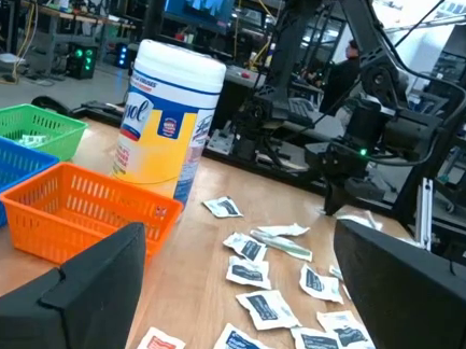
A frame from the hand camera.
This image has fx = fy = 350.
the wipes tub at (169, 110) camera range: 37.0 centimeters
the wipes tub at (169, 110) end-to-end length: 15.7 centimeters
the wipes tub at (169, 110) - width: 9.6 centimeters
